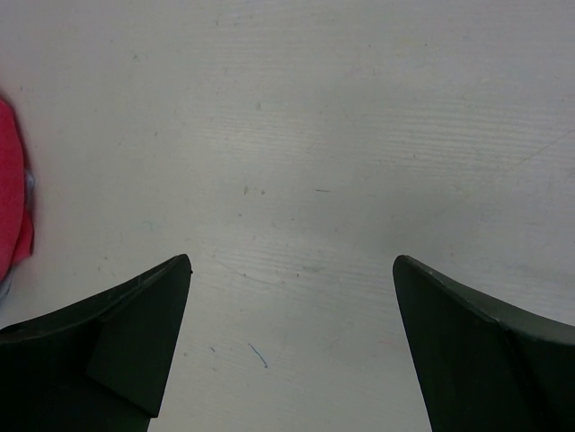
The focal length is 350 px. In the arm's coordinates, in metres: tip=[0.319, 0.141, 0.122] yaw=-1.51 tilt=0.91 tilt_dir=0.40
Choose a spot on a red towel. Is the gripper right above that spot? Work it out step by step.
Red towel: at (16, 229)
Spot straight below the gripper: (353, 241)
Gap right in the image ≈ -0.346 m
Gap up in the image ≈ 0.000 m
Image right, in the arm's axes = (cos(yaw), sin(yaw)) = (cos(-1.51), sin(-1.51)) = (0.061, -0.998)
Image up, in the arm's axes = (-sin(yaw), cos(yaw)) = (0.998, 0.061)
Move = gap right * image right + gap up * image up = -0.346 * (0.061, -0.998) + 0.000 * (0.998, 0.061) = (-0.021, 0.345) m
New position = tip + move = (0.319, 0.141) + (-0.021, 0.345) = (0.298, 0.486) m
Length of the move = sqrt((-0.021)^2 + 0.345^2) = 0.346 m
Lined up (within 0.02 m)? 0.346 >= 0.02, so no
